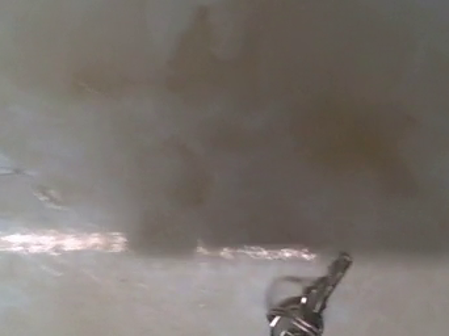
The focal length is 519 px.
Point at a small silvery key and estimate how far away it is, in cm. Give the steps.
Pixel: (305, 307)
Edges: (270, 284), (326, 305)
Size in pixels = √((326 - 270)² + (305 - 284)²) = 60 px
Actual size ≈ 1.5 cm
Distance = focal length × actual size / size in pixels = 519 × 1.5 / 60 = 13.0 cm
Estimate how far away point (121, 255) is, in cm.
12.8
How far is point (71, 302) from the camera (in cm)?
13.3
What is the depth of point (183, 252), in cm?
12.8
